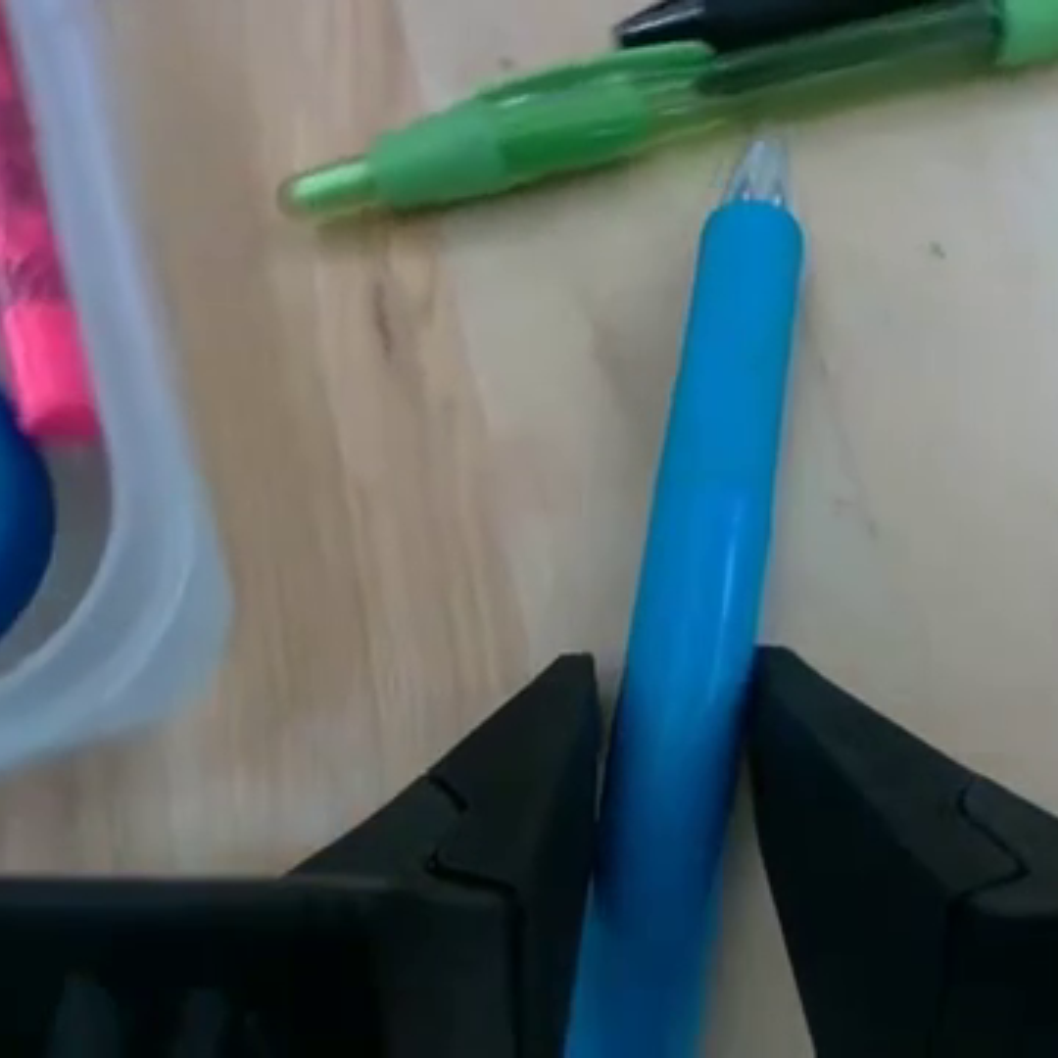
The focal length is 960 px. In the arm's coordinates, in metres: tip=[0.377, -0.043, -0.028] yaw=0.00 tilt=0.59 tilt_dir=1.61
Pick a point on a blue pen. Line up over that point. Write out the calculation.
Blue pen: pixel (689, 636)
Spot straight below the gripper: (676, 705)
Gap right in the picture ≈ 0.001 m
Gap up in the picture ≈ 0.005 m
Picture right, in the arm's axes = (cos(yaw), sin(yaw)) = (cos(0.00), sin(0.00)) = (1.000, 0.000)
Picture up, in the arm's axes = (-sin(yaw), cos(yaw)) = (0.000, 1.000)
Move = gap right × picture right + gap up × picture up = 0.001 × (1.000, 0.000) + 0.005 × (0.000, 1.000) = (0.001, 0.005) m
Target = tip + move = (0.377, -0.043) + (0.001, 0.005) = (0.378, -0.038) m
Distance to move = √(0.001² + 0.005²) = 0.005 m
Already lined up (within 0.02 m)? 0.005 < 0.02, so yes
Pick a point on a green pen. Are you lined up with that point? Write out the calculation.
Green pen: pixel (612, 110)
Spot straight below the gripper: (676, 705)
Gap right in the picture ≈ -0.006 m
Gap up in the picture ≈ 0.069 m
Picture right, in the arm's axes = (cos(yaw), sin(yaw)) = (cos(0.00), sin(0.00)) = (1.000, 0.000)
Picture up, in the arm's axes = (-sin(yaw), cos(yaw)) = (0.000, 1.000)
Move = gap right × picture right + gap up × picture up = -0.006 × (1.000, 0.000) + 0.069 × (0.000, 1.000) = (-0.006, 0.069) m
Target = tip + move = (0.377, -0.043) + (-0.006, 0.069) = (0.371, 0.026) m
Distance to move = √((-0.006)² + 0.069²) = 0.069 m
Lined up (within 0.02 m)? 0.069 ≥ 0.02, so no
